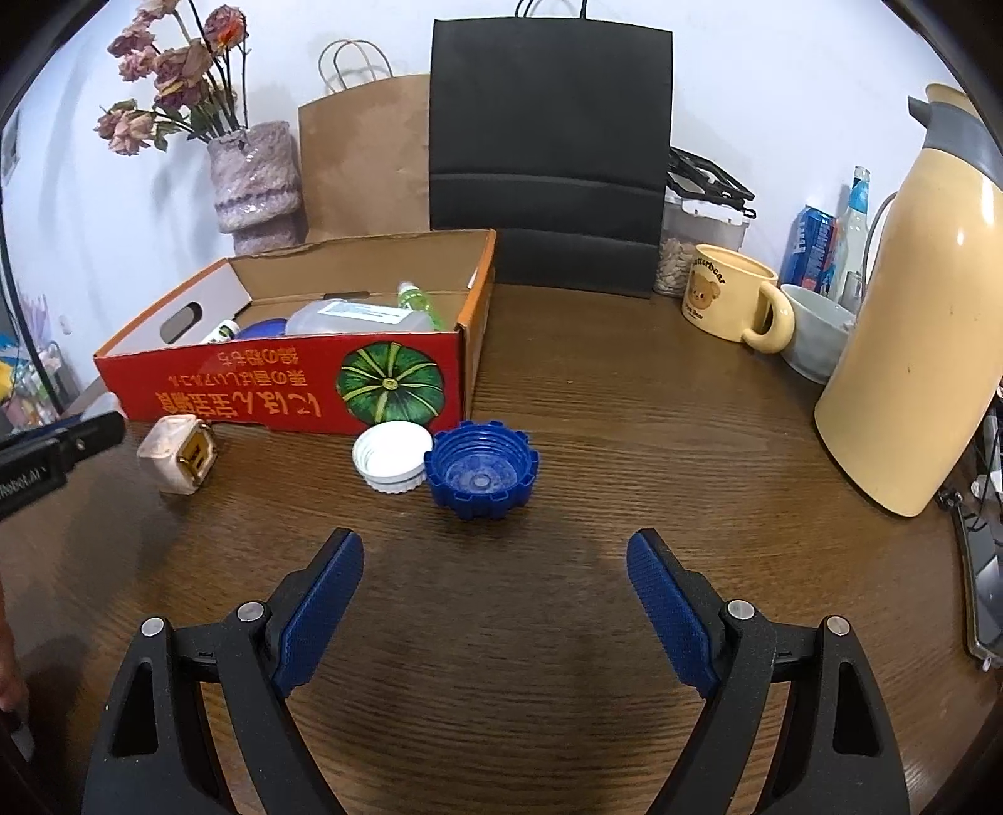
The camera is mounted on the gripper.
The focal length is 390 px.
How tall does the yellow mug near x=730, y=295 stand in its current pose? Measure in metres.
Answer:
The yellow mug near x=730, y=295 rises 0.074 metres from the table.
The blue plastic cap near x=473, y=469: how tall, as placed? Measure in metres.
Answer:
In this pose, the height of the blue plastic cap near x=473, y=469 is 0.022 metres.
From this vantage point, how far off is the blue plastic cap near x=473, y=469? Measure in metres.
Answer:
The distance between the lens and the blue plastic cap near x=473, y=469 is 0.179 metres.
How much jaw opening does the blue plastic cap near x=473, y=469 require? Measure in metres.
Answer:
To fit around the blue plastic cap near x=473, y=469, the fingers should spread 0.051 metres.
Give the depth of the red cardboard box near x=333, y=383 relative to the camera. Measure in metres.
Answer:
From where the picture was taken, the red cardboard box near x=333, y=383 is about 0.188 metres away.
